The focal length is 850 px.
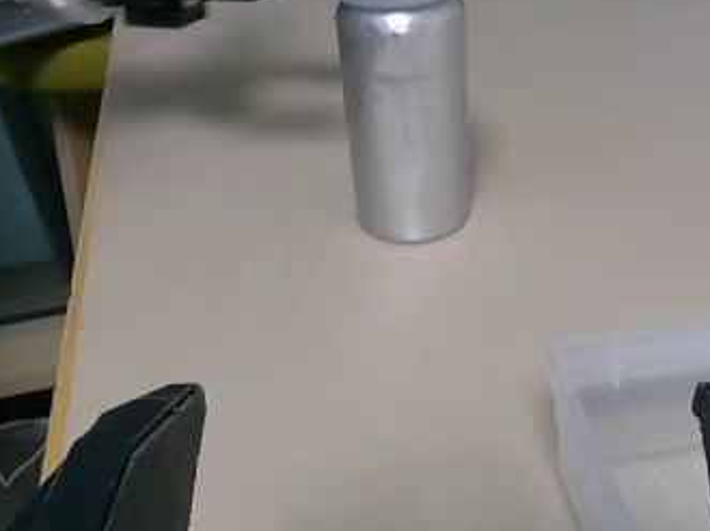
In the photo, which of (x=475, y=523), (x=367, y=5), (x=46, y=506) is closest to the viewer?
(x=46, y=506)

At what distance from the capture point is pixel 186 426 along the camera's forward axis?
111 mm

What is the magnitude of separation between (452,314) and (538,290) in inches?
1.49

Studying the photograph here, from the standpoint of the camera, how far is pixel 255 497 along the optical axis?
0.872 feet

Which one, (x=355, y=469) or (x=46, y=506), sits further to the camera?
(x=355, y=469)

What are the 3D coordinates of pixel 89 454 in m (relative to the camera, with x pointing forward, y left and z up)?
(0.094, 0.030, -0.021)

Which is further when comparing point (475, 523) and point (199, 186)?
point (199, 186)

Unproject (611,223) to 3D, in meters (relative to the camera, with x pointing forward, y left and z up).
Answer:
(0.383, -0.115, 0.019)

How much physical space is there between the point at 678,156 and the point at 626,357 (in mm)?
202

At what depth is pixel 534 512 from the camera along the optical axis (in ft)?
0.817

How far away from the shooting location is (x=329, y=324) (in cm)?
34.1

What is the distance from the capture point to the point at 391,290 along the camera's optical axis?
358 millimetres

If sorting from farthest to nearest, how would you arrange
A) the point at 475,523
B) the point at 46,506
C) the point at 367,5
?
the point at 367,5
the point at 475,523
the point at 46,506

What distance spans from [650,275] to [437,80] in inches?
4.69

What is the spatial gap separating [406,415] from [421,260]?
10.0 cm

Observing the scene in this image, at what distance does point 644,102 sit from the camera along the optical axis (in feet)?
1.605

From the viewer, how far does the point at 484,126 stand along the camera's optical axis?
0.484 metres

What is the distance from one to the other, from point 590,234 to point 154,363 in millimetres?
196

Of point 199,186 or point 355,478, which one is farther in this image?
point 199,186

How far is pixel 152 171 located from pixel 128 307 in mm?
134

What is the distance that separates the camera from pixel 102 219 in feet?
1.425

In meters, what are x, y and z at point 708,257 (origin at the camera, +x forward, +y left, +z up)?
(0.352, -0.147, 0.003)

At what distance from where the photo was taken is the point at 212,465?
28.0 cm
